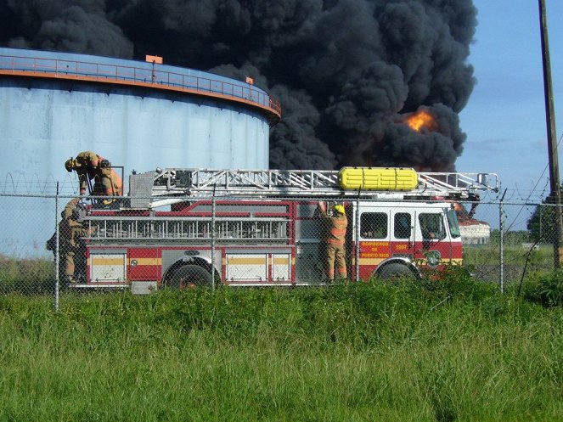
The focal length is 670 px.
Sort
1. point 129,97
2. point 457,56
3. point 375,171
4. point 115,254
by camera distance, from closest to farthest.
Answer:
point 115,254
point 375,171
point 129,97
point 457,56

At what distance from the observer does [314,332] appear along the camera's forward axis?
9117 millimetres

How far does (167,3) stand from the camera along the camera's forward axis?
4606 centimetres

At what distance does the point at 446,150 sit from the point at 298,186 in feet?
95.4

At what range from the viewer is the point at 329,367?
24.2 ft

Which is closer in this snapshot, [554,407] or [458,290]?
[554,407]

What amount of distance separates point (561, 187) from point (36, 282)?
1210 cm

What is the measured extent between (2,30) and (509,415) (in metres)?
47.2

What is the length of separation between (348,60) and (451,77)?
823 cm

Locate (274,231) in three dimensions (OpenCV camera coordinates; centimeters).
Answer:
(-13, 40, 1309)

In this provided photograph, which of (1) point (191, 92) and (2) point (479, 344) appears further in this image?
(1) point (191, 92)

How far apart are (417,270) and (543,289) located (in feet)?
9.08

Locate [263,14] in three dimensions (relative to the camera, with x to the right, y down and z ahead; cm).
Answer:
(-126, -1393, 4759)

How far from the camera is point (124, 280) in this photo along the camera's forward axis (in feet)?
41.0

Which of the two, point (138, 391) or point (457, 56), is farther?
point (457, 56)

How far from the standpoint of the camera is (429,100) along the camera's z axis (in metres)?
49.8

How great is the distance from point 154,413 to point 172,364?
1.55 meters

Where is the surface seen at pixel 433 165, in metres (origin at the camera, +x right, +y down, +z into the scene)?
(9.96, -2.95, 44.09)

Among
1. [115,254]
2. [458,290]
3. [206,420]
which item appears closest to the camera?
[206,420]

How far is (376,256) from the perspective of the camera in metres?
13.5

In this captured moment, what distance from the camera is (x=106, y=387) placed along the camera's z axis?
675cm

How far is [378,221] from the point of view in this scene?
44.8 ft

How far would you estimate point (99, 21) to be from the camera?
1697 inches
